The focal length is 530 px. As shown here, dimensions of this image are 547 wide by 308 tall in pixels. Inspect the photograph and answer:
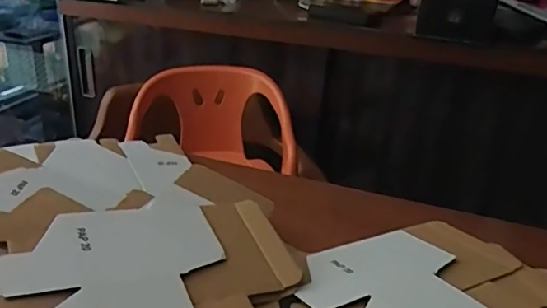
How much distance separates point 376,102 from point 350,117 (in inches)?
2.82

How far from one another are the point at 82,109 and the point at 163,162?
2.944 ft

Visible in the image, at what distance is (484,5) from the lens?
1.03m

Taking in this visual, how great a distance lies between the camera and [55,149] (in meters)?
0.69

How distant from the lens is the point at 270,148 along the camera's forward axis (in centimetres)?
126.6

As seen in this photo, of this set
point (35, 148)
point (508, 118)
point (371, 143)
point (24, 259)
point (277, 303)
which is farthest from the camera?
point (371, 143)

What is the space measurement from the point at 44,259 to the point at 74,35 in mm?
1127

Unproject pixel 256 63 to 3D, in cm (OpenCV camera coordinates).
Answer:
(-4.5, -22.6, 134.2)

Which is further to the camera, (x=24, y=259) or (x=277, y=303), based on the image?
(x=277, y=303)

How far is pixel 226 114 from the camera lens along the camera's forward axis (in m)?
1.20

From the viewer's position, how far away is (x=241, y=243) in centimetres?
48.4

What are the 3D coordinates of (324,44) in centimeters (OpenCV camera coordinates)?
(10.7, -23.5, 118.0)

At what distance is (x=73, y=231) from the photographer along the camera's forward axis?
42.7 centimetres

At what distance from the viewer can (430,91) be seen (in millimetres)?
1215

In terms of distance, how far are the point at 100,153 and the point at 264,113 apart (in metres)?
0.59

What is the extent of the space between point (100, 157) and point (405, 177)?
2.732ft

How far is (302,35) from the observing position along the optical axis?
1.18 metres

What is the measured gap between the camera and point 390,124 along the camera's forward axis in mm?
1295

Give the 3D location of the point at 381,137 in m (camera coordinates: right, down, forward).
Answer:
(0.258, -0.039, 1.318)

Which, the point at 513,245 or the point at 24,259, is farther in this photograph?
the point at 513,245

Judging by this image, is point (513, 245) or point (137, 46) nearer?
point (513, 245)

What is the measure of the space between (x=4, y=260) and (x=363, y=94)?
102.2 cm

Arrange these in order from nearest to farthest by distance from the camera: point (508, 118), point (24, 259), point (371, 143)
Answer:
point (24, 259)
point (508, 118)
point (371, 143)
